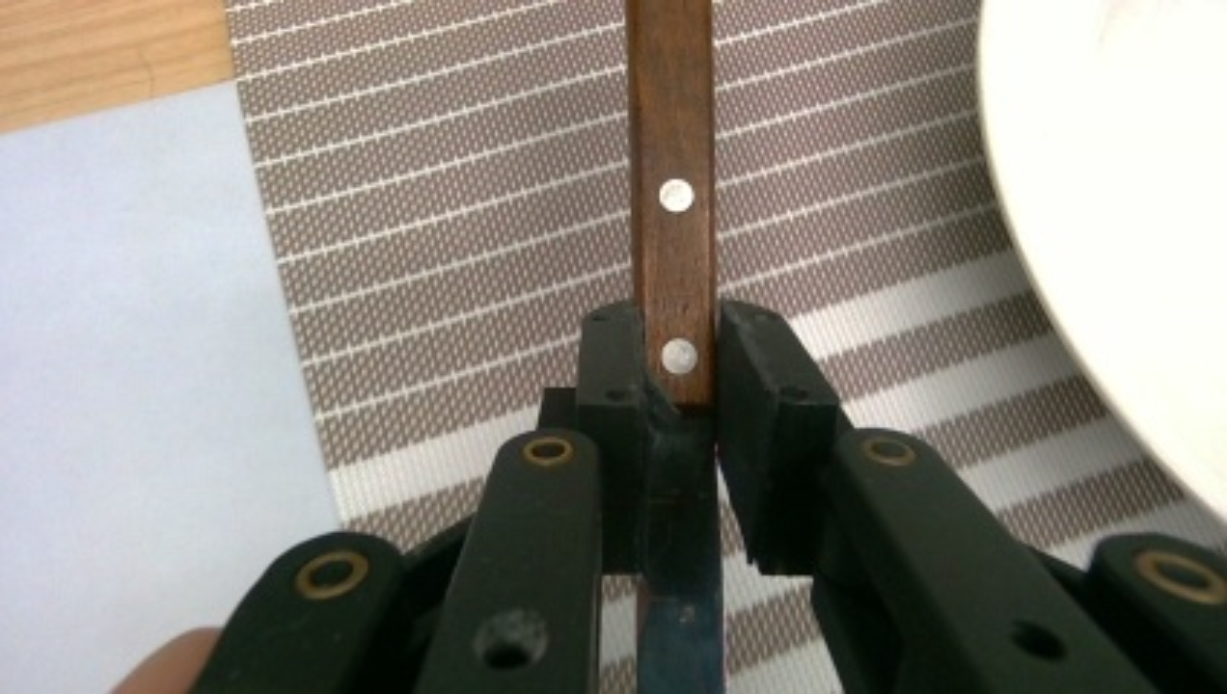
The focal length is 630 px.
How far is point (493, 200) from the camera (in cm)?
15.4
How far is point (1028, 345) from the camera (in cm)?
15.0
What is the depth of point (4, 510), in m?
0.135
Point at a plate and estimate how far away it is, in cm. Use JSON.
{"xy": [1101, 67], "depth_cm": 14.8}
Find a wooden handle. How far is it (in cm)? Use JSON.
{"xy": [684, 224], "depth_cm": 9.6}
